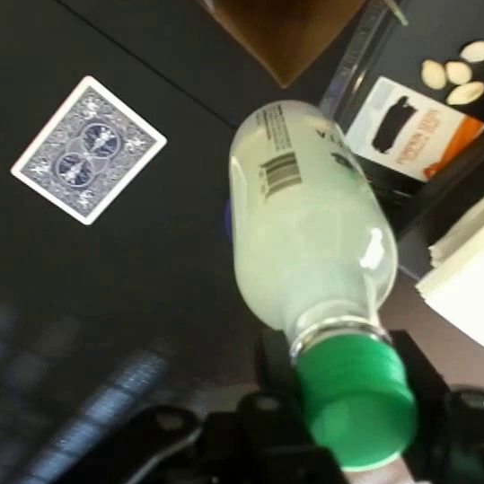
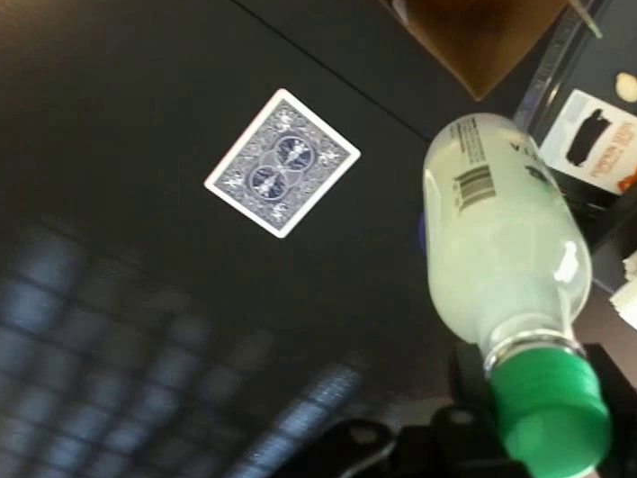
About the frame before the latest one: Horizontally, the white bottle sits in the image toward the right.
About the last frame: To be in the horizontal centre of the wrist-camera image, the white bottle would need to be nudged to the left.
